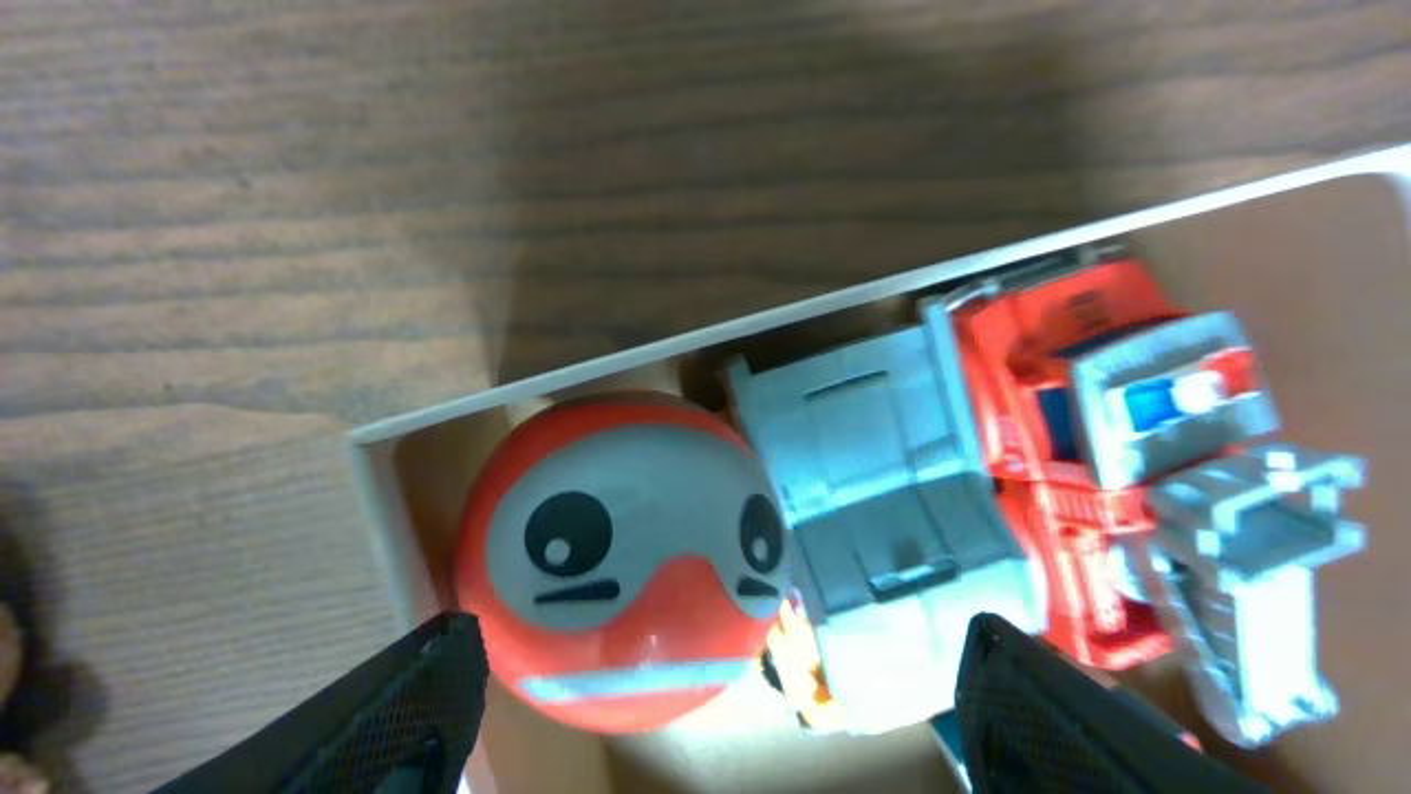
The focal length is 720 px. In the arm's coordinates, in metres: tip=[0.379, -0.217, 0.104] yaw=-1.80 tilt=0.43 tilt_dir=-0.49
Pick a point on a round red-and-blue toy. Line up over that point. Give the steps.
Round red-and-blue toy: at (620, 554)
Going straight down, the gripper lands at: (690, 589)
Error right in the image: about -0.012 m
Error up in the image: about 0.006 m
Image right, in the arm's axes = (cos(yaw), sin(yaw)) = (cos(-1.80), sin(-1.80)) = (-0.227, -0.974)
Image up, in the arm's axes = (-sin(yaw), cos(yaw)) = (0.974, -0.227)
Move = error right * image right + error up * image up = -0.012 * (-0.227, -0.974) + 0.006 * (0.974, -0.227) = (0.009, 0.010) m
Goal = tip + move = (0.379, -0.217) + (0.009, 0.010) = (0.388, -0.207) m
Distance to move = sqrt(0.009^2 + 0.010^2) = 0.013 m
Lined up before the move (within 0.02 m)? 0.013 < 0.02, so yes
